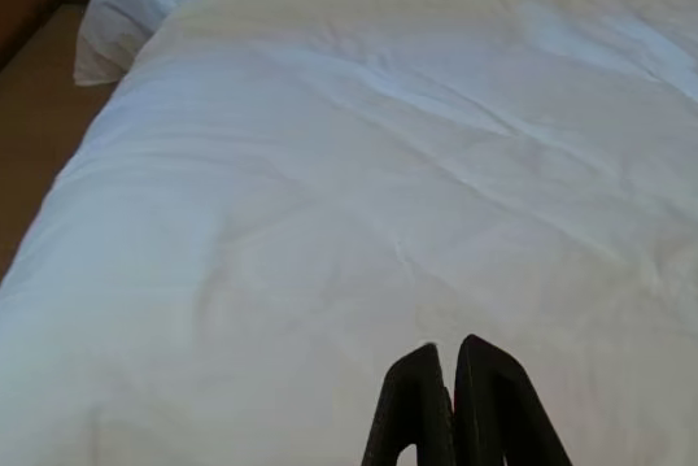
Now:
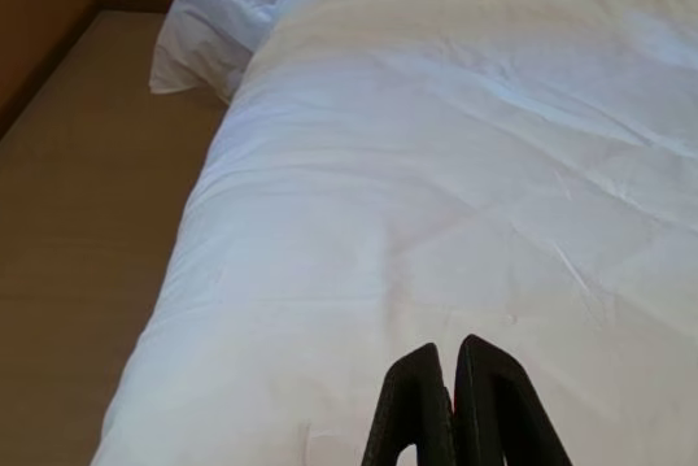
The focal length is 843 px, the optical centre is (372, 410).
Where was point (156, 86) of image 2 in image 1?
[80, 78]
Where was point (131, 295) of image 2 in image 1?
hidden
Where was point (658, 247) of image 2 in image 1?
[495, 234]
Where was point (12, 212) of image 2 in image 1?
out of view
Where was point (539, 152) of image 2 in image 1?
[397, 141]
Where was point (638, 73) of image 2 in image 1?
[520, 63]
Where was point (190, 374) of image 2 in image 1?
out of view
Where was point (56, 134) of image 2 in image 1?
[1, 127]
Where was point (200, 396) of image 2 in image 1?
[2, 380]
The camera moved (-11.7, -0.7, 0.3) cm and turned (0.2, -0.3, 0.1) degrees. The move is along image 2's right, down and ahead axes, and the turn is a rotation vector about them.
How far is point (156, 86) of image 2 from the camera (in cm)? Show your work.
Same point in image 1: (80, 78)
Lens distortion: small
With the camera's turn undone = (80, 78) rotated by (-0.2, 0.3, -0.1) degrees = (85, 82)
Shift in x = 85 − 156 = -71 px
Pixels from centre = 85 − 372 = -287 px
Depth = (focal length × move right − pixels from centre × move ahead) / shift = (843 × (-11.7) − (-287) × 0.3) / (-71) = (-9863.1 − (-86.1)) / (-71) = -9777 / (-71) = 137.7 cm
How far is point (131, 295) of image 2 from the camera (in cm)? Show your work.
Same point in image 1: hidden, so can't triangulate
Estimated depth ≈ 150.0 cm
